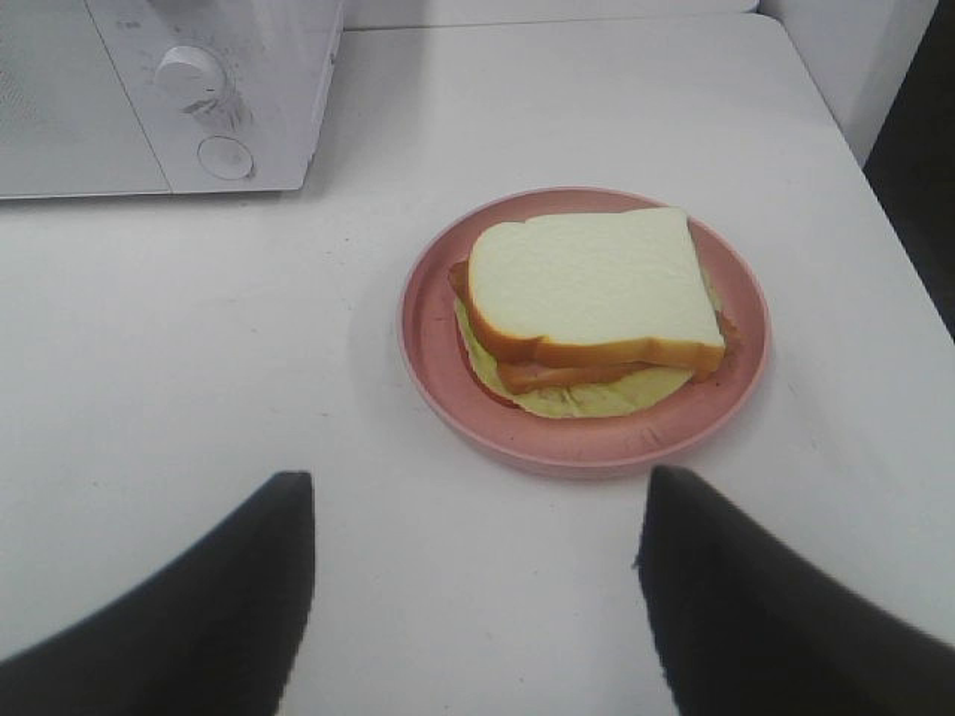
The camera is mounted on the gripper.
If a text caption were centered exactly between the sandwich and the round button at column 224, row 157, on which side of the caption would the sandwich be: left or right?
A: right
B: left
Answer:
A
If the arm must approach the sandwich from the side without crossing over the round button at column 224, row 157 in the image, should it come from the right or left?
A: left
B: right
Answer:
B
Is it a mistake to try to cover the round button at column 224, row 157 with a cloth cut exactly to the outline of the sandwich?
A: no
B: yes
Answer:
A
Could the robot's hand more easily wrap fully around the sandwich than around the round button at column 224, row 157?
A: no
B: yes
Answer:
A
